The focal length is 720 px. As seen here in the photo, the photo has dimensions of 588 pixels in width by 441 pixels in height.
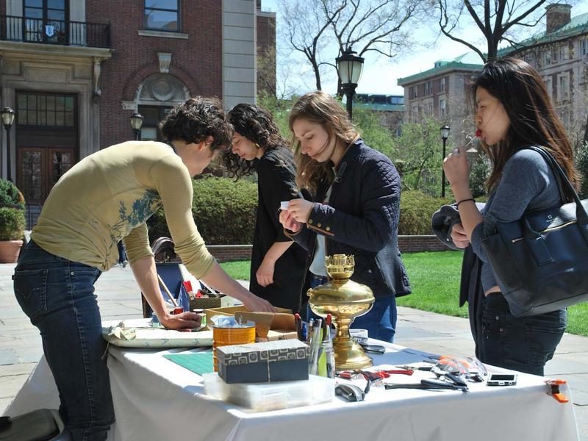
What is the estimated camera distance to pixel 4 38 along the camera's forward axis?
26.0 m

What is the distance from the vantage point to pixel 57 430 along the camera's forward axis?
2.91 meters

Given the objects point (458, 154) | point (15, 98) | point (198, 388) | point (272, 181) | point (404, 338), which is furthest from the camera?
point (15, 98)

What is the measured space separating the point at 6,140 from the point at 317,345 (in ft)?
85.4

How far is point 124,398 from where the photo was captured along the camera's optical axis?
271cm

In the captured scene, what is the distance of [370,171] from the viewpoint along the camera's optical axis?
3197 millimetres

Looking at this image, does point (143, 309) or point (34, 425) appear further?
point (143, 309)

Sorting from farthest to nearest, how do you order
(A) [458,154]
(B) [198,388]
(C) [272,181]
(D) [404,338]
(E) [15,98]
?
(E) [15,98], (D) [404,338], (C) [272,181], (A) [458,154], (B) [198,388]

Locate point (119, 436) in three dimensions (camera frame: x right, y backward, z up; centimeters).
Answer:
(-68, -280, -84)

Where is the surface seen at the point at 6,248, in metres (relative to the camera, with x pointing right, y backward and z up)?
(-7.40, -18.53, -0.71)

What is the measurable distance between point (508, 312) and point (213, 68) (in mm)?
26780

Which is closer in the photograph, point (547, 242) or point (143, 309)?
point (547, 242)

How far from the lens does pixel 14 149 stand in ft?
86.3

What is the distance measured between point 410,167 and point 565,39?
14388 mm

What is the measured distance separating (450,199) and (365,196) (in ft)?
76.5

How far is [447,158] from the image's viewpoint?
2.71 metres

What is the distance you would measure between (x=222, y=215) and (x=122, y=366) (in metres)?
16.6

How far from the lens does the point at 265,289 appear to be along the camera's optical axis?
4.23m

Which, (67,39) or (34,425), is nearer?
(34,425)

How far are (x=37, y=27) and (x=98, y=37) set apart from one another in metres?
2.19

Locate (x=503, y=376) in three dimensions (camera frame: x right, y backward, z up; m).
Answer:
(0.67, -2.29, -0.50)

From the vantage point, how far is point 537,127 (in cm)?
266

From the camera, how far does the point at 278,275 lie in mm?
4215
